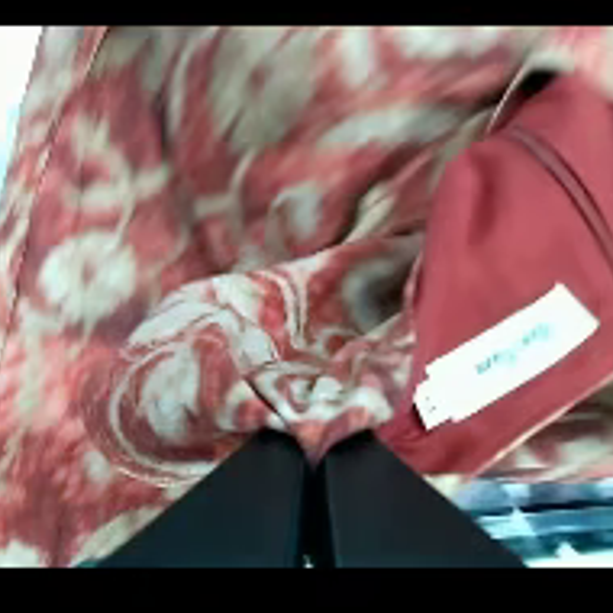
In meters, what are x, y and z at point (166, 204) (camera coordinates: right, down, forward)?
(-0.060, -0.043, 0.329)

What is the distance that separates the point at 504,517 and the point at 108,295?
22.2 centimetres

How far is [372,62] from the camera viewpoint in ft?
0.926

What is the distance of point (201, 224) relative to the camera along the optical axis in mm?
323

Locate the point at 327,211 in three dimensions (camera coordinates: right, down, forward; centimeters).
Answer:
(0.8, -3.6, 29.6)

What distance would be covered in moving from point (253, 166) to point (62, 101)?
9.4 cm

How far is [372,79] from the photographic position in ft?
0.926

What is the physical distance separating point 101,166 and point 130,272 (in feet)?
0.155

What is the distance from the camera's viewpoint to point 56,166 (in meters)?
0.329

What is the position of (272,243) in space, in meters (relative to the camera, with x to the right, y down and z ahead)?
(-0.014, -0.025, 0.310)

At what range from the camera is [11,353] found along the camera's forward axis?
0.339 m

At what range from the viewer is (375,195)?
0.958 ft

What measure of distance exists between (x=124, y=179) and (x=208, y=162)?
0.142 ft

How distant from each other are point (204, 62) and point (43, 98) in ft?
0.268

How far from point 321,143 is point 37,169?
0.126m

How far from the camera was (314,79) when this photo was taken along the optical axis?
28.3 cm

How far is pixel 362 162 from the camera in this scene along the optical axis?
0.289 meters

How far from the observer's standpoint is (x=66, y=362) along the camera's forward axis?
0.339 m
